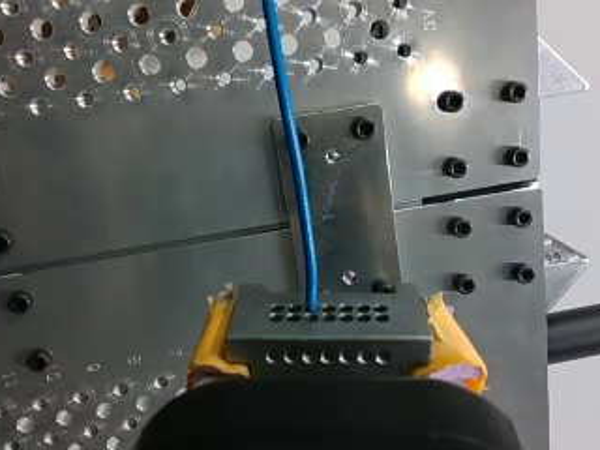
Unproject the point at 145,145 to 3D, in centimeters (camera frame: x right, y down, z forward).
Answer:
(-6.9, -3.5, 25.4)

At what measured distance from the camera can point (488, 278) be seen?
0.929 feet

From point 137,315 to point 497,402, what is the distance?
0.195 m

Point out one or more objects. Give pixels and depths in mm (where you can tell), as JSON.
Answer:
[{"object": "blue cable", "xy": [299, 160]}, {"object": "small metal plate", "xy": [338, 201], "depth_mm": 262}, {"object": "grey connector", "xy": [330, 325], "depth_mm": 115}]

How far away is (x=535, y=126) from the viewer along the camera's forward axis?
0.265m

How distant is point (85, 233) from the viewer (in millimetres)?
263

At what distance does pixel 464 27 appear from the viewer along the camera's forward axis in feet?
0.825

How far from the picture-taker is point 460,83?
25.8 centimetres

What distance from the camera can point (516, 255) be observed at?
281 millimetres

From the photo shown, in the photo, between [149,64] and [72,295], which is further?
[72,295]

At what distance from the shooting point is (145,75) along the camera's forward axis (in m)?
0.247

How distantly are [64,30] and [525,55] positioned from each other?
20.0 cm

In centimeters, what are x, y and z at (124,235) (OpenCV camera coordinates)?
(-8.1, 0.5, 26.4)

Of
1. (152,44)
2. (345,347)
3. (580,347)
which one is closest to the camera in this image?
(345,347)

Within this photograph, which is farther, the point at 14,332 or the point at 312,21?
the point at 14,332

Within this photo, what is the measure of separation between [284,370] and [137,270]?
17.2 cm

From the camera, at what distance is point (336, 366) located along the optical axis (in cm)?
11.2

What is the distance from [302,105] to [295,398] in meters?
0.192
